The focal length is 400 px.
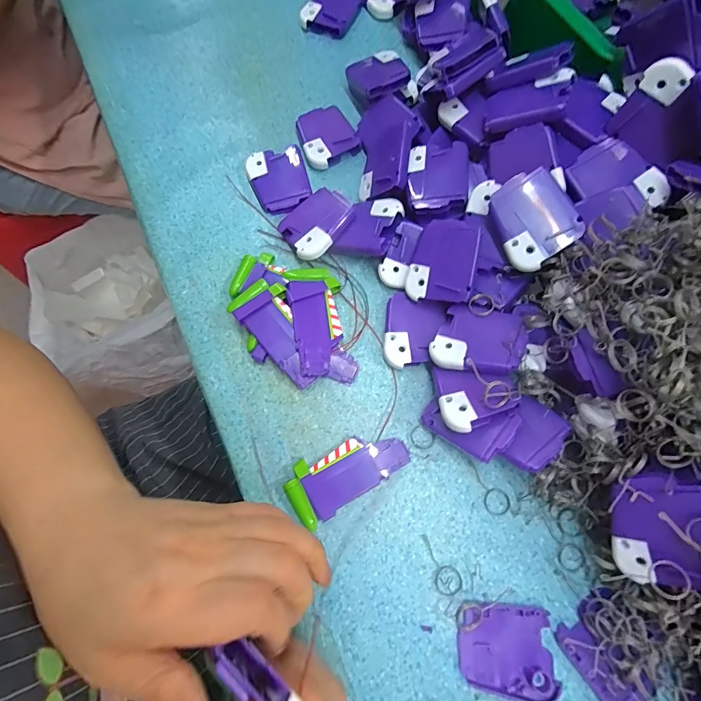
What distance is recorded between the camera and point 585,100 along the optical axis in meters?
0.308

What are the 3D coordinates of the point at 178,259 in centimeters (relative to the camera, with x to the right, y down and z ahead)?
(-15.1, -8.0, 34.9)

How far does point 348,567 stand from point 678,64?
1.298 feet

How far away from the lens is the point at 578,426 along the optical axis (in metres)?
0.270

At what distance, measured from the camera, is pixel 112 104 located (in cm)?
40.4

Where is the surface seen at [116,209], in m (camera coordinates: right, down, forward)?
(-0.397, -0.240, 0.676)

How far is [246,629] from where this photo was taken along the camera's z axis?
0.175 meters

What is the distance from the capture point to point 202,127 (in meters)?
0.387

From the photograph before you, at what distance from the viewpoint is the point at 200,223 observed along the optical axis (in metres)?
0.359

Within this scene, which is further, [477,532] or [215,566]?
[477,532]

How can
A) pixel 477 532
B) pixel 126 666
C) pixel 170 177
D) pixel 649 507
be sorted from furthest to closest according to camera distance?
1. pixel 170 177
2. pixel 477 532
3. pixel 649 507
4. pixel 126 666

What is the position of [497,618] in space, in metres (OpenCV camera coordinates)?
(0.097, 0.177, 0.263)

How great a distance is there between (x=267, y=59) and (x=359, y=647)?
1.731ft

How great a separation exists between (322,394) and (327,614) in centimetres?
15.0

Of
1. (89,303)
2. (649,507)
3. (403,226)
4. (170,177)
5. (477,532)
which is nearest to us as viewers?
(649,507)

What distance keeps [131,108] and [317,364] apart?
336mm

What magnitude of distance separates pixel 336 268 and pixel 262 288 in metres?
0.068

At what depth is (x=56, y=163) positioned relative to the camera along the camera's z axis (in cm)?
59.0

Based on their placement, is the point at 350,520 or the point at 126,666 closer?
the point at 126,666

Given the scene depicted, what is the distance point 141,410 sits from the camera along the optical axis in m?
0.414

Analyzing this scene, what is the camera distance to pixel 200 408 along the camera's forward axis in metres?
0.382

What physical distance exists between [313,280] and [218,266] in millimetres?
88

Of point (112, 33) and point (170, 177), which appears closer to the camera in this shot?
point (170, 177)
